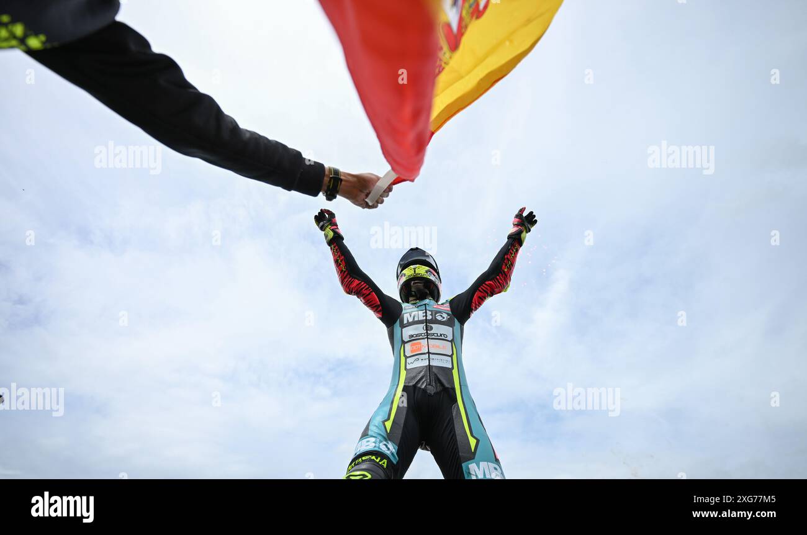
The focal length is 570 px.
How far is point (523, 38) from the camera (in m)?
1.660
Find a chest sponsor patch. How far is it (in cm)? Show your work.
Position in the image: (427, 332)
Edges: (401, 332), (452, 332)
Span in pixels = 452 − 401 = 51 px
Physical span ≈ 25.5 cm
Distance = focal length × physical span ÷ span in pixels = 570 × 25.5 ÷ 51 = 285.0 cm
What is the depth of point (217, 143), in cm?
113.8
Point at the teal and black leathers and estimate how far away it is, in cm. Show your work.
Position in the image: (426, 376)
Edges: (428, 298), (443, 475)
Span in pixels = √((443 − 428)² + (475 − 298)²) = 178 px
Physical span ≈ 80.9 cm
Distance = focal length × physical span ÷ span in pixels = 570 × 80.9 ÷ 178 = 259.1 cm
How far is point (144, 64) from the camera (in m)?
1.063
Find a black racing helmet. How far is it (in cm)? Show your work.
Position in the image: (418, 272)
Edges: (405, 252), (437, 301)
Span in pixels = √((437 − 405)² + (301 − 252)²) = 59 px
Physical span ≈ 32.7 cm
Distance = focal length × physical span ÷ span in pixels = 570 × 32.7 ÷ 59 = 315.9 cm
